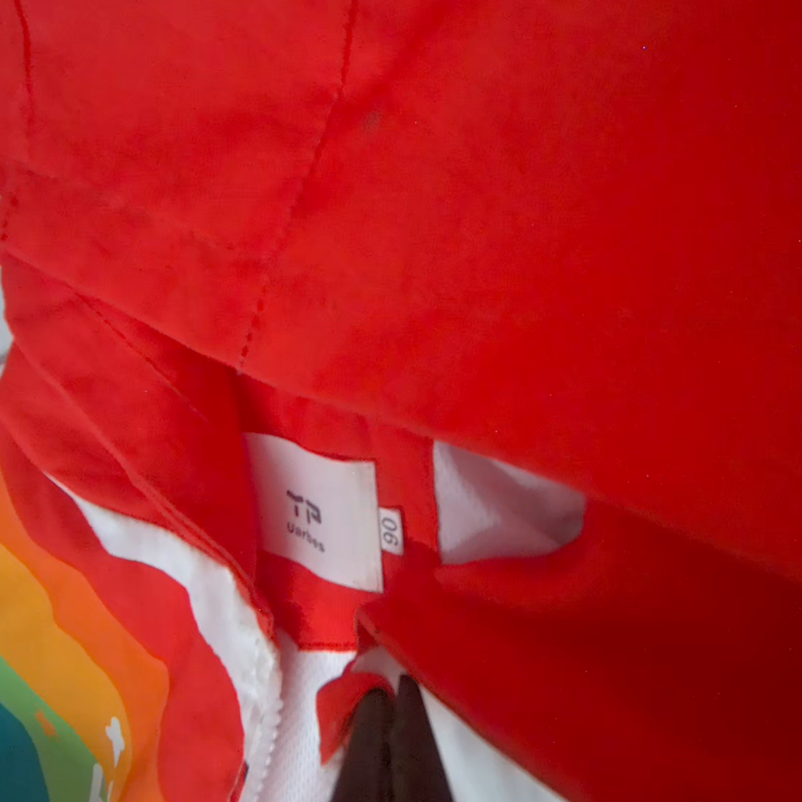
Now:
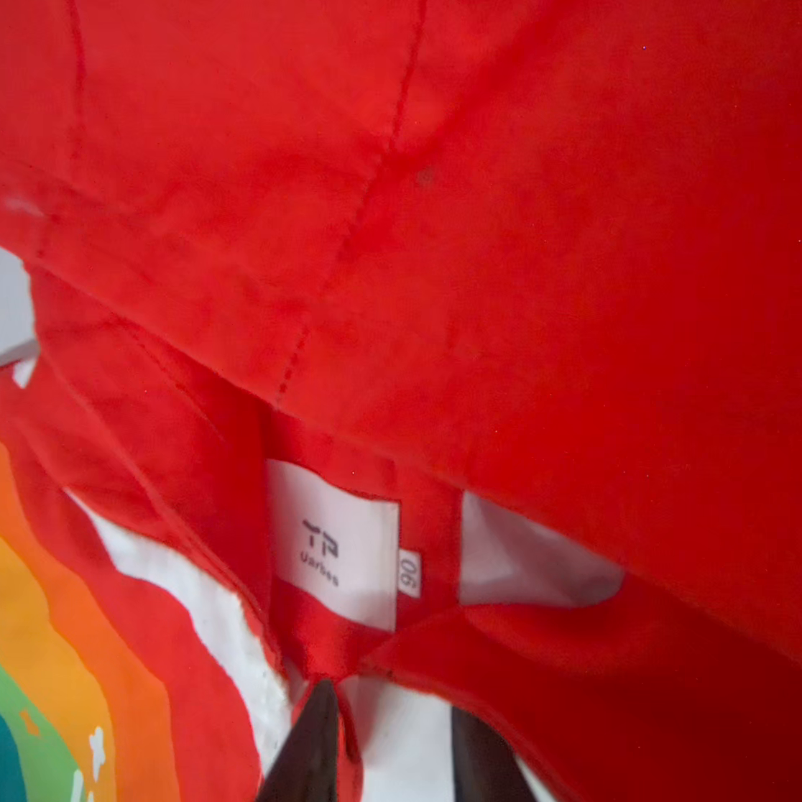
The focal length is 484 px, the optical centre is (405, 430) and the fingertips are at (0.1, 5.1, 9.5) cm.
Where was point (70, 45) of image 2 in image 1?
[14, 17]
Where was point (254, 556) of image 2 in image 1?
[239, 528]
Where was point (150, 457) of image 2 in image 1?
[124, 433]
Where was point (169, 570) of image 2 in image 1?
[161, 550]
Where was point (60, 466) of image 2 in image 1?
[42, 454]
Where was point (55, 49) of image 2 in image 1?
[0, 23]
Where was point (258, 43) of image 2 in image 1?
out of view
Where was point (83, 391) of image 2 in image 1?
[55, 373]
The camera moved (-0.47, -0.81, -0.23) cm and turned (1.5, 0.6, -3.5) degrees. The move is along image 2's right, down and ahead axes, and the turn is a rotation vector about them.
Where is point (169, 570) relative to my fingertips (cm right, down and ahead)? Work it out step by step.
Same point in image 1: (161, 550)
Lens distortion: small
Corrected for the turn = (161, 550) rotated by (-1.5, -0.6, 3.5) degrees = (146, 549)
Disparity in x = 146 - 169 = -23 px
Pixels from centre = 146 - 405 = -259 px
Depth = (focal length · move right - pixels from centre · move ahead) / disparity = (484 · (-0.47) - (-259) · (-0.23)) / (-23) = (-227.48 - 59.57) / (-23) = -287.05 / (-23) = 12.5 cm
Right of the camera ≈ -6.1 cm
Down from the camera ≈ 3.4 cm
Offset = (right, down, depth) - fingertips = (-6.1, 3.4, 12.5) - (0.1, 5.1, 9.5) = (-6.2, -1.7, 3.0) cm
Would closing now pinch that exact spot? no
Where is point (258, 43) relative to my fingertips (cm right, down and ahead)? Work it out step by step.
Same point in image 1: out of view, so can't triangulate
Depth ≈ 7.8 cm
Right of the camera ≈ -2.4 cm
Down from the camera ≈ -5.8 cm
Offset = (right, down, depth) - fingertips = (-2.4, -5.8, 7.8) - (0.1, 5.1, 9.5) = (-2.5, -10.9, -1.7) cm
Would closing now pinch that exact spot? no
